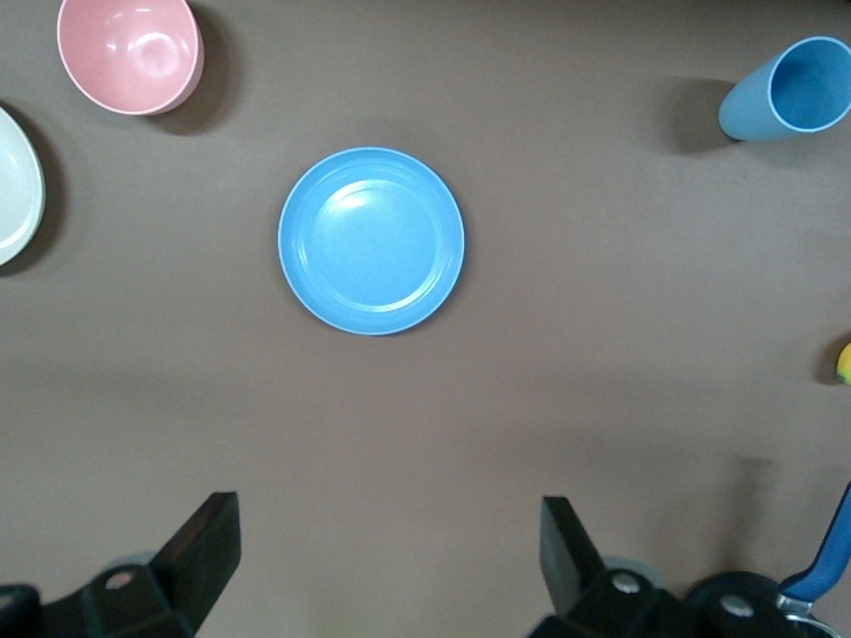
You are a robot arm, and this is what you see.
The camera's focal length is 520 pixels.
| left/right shift for the blue plate at x=370, y=233 | left by 0.05m |
| the blue plate at x=370, y=233 camera distance | 0.56m |
| wrist-cam vertical offset from the gripper axis to the blue plate at x=370, y=233 | up by 0.11m |
